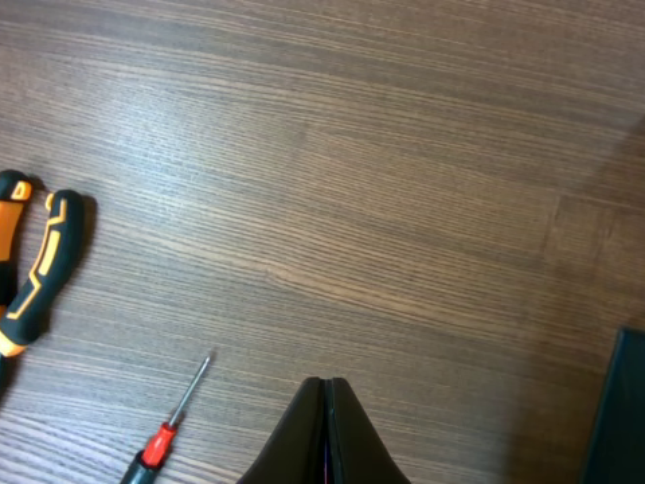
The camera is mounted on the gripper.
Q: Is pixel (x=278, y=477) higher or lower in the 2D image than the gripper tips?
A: lower
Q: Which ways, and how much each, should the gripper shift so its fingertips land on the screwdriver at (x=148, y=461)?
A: 10.9 cm left; 16.1 cm down; 10.5 cm forward
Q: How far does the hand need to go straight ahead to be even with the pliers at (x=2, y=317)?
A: 13.5 cm
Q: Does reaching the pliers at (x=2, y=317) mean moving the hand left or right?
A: left
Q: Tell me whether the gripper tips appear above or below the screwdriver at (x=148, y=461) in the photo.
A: above
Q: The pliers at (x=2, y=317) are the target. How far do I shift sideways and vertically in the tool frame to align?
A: 19.0 cm left; 7.7 cm down
